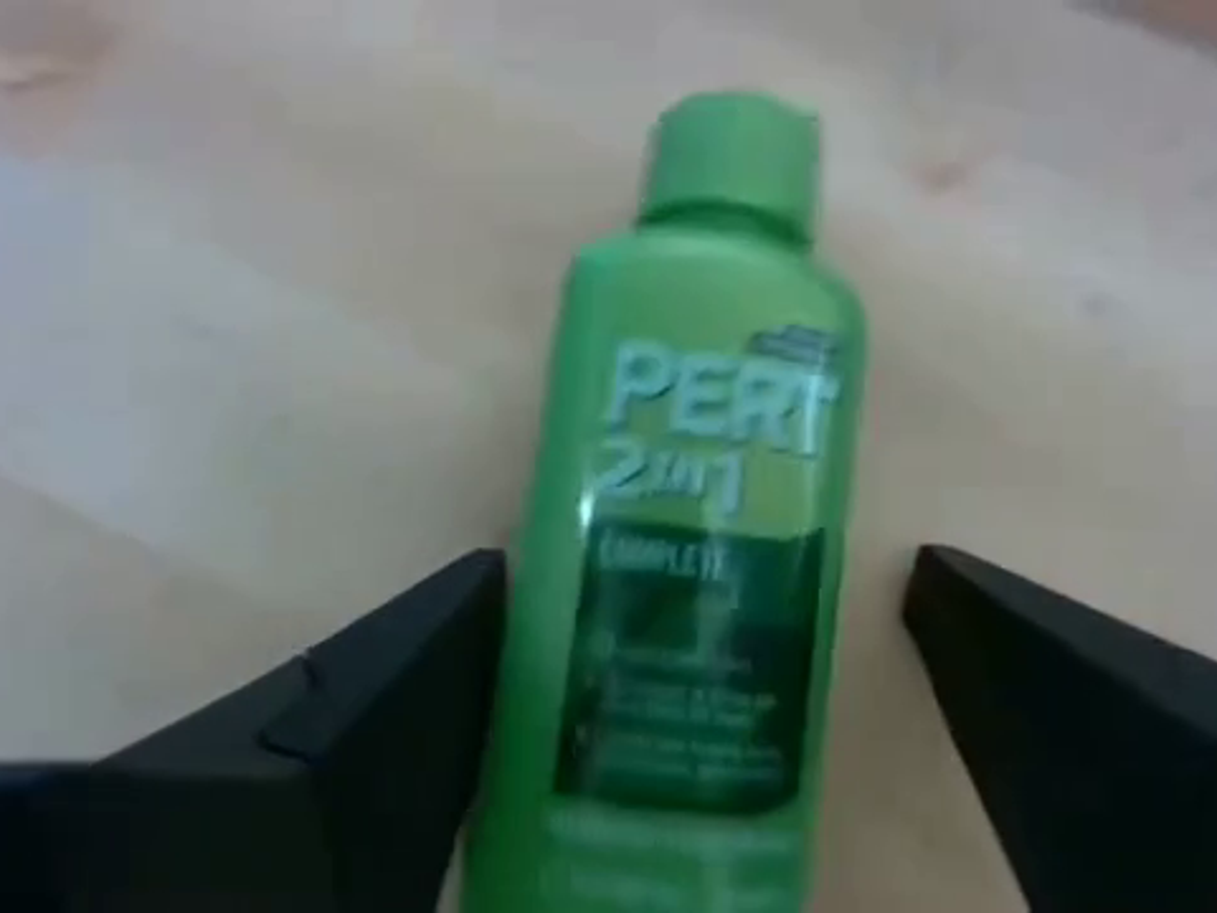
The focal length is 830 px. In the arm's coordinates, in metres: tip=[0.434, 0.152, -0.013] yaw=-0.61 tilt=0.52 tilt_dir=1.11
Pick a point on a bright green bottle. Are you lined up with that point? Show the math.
Bright green bottle: pixel (695, 531)
Going straight down, the gripper lands at: (730, 592)
Error right in the picture: about -0.004 m
Error up in the picture: about 0.006 m
Picture right, in the arm's axes = (cos(yaw), sin(yaw)) = (cos(-0.61), sin(-0.61)) = (0.820, -0.573)
Picture up, in the arm's axes = (-sin(yaw), cos(yaw)) = (0.573, 0.820)
Move = error right * picture right + error up * picture up = -0.004 * (0.820, -0.573) + 0.006 * (0.573, 0.820) = (0.000, 0.007) m
New position = tip + move = (0.434, 0.152) + (0.000, 0.007) = (0.434, 0.159) m
Distance to move = sqrt(0.000^2 + 0.007^2) = 0.007 m
Lined up (within 0.02 m)? 0.007 < 0.02, so yes
